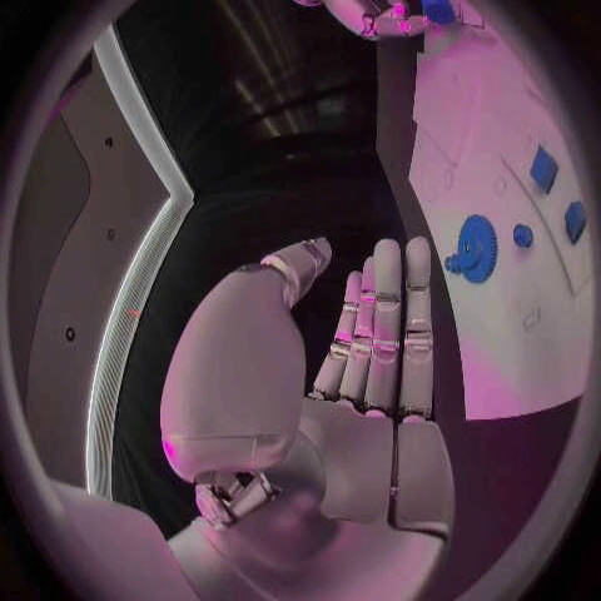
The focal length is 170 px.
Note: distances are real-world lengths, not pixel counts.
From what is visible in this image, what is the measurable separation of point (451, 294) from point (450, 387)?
115mm

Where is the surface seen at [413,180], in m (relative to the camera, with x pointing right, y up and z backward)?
(0.251, 0.219, -0.305)

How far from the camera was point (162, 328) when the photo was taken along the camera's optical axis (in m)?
0.752

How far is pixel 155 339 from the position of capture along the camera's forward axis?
73.8cm

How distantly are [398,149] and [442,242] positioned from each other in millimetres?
281

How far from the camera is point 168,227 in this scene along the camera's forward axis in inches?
38.42

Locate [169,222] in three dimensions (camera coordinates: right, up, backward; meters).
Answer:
(-0.982, 0.467, -0.983)

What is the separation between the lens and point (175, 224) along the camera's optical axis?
40.09 inches

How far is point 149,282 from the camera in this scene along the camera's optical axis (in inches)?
34.46

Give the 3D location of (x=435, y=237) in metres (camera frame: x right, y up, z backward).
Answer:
(0.234, 0.091, -0.243)

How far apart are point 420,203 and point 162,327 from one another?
1165 millimetres

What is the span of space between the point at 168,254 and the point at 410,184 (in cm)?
136.9

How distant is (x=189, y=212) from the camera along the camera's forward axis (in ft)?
3.593

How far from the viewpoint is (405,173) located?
1.129 ft

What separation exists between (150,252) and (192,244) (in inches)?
13.82

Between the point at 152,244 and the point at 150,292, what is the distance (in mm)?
265

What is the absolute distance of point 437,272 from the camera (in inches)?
9.55

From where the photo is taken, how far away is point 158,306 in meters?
0.821
